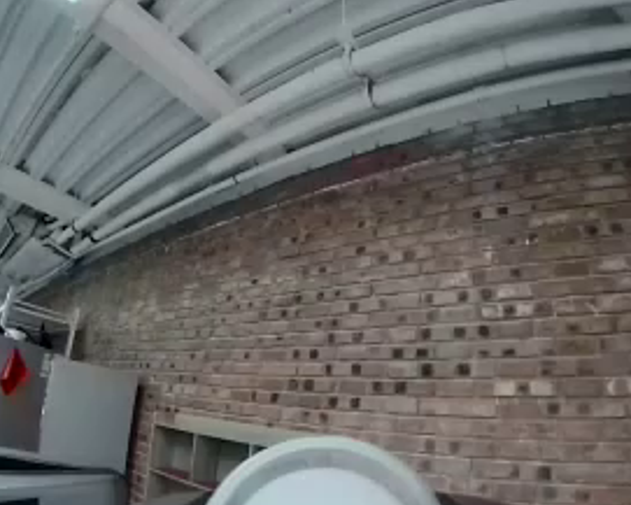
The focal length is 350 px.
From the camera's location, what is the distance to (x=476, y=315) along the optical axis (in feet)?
3.293

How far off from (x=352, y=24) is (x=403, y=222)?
0.854m

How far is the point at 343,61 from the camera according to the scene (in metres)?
1.171

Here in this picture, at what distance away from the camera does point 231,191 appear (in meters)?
1.965

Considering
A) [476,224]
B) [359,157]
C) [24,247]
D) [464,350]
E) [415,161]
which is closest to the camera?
[464,350]

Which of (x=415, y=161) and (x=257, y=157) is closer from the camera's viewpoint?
(x=415, y=161)

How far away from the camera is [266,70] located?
1.615 m

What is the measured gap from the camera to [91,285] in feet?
8.926

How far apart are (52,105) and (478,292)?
237.7cm

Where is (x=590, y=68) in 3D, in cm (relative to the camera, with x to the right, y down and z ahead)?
(89.6, -65.9, 96.8)

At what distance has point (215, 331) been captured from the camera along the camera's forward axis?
1.606 metres

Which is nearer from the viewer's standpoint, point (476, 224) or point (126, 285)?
point (476, 224)

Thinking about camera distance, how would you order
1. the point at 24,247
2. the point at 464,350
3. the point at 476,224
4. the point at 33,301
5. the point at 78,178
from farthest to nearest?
the point at 33,301, the point at 24,247, the point at 78,178, the point at 476,224, the point at 464,350

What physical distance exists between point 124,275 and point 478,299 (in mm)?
2347

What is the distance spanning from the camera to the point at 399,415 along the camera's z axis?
0.990 metres

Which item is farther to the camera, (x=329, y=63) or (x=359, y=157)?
(x=359, y=157)

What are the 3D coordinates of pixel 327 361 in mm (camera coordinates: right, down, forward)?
(42, 391, 1213)

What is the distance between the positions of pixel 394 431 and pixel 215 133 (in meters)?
1.354

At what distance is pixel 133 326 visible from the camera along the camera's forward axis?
80.81 inches

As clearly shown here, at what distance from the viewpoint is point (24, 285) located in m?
3.602

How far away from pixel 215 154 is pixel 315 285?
882mm

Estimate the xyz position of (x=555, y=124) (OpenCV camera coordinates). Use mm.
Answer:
(855, -498, 1131)

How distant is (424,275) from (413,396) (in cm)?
40.6
